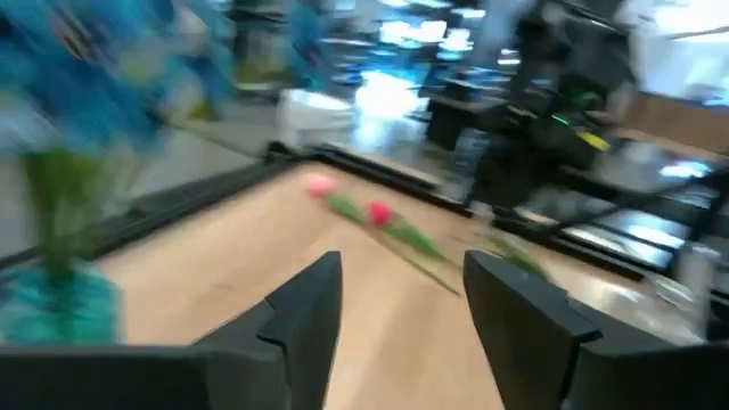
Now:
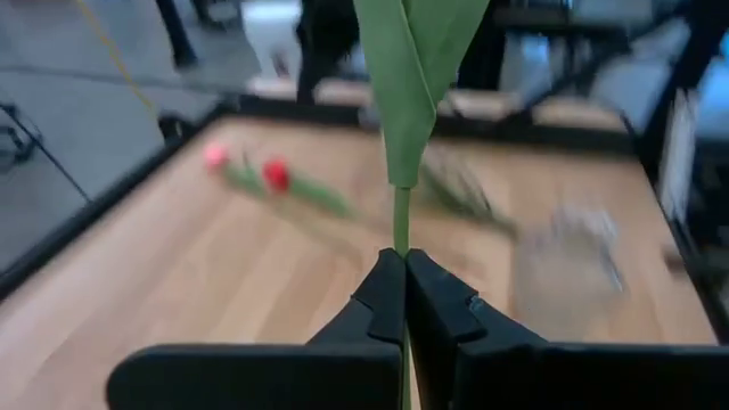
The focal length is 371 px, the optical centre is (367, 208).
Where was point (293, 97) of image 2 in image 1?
[374, 162]
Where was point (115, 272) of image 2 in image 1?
[242, 247]
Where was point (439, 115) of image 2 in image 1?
[499, 209]
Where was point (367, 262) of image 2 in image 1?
[465, 295]
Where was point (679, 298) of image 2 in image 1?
hidden
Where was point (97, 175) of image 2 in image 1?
hidden
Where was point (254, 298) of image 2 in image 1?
[377, 299]
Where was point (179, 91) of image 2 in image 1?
[194, 138]
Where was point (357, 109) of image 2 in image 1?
[431, 185]
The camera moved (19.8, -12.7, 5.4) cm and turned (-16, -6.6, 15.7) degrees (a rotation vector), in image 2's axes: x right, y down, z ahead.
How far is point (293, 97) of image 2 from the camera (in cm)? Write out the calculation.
Match in image 1: (374, 162)
Lens distortion: small
Without the rotation = (374, 162) rotated by (16, 6.6, -15.7) degrees = (390, 44)
Disparity in x = 390 - 293 = 97 px
Pixels from centre = 390 - 367 = 23 px
Depth = (focal length * move right - pixels from centre * move ahead) / disparity = (371 * 19.8 - 23 * 5.4) / 97 = (7345.8 - 124.2) / 97 = 7221.6 / 97 = 74.4 cm
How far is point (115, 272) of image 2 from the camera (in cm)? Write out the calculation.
Match in image 1: (242, 247)
Lens distortion: small
Without the rotation = (242, 247) rotated by (16, 6.6, -15.7) degrees = (289, 170)
Disparity in x = 289 - 115 = 174 px
Pixels from centre = 289 - 367 = -78 px
Depth = (focal length * move right - pixels from centre * move ahead) / disparity = (371 * 19.8 - (-78) * 5.4) / 174 = (7345.8 - (-421.2)) / 174 = 7767 / 174 = 44.6 cm
